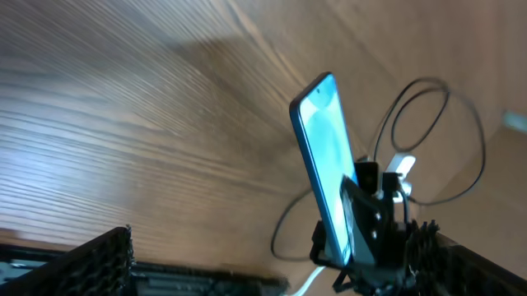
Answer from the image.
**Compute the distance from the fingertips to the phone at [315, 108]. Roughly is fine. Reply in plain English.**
Close to 12 cm.

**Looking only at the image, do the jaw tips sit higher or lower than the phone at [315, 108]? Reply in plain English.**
In the image, the jaw tips appear lower than the phone at [315, 108].

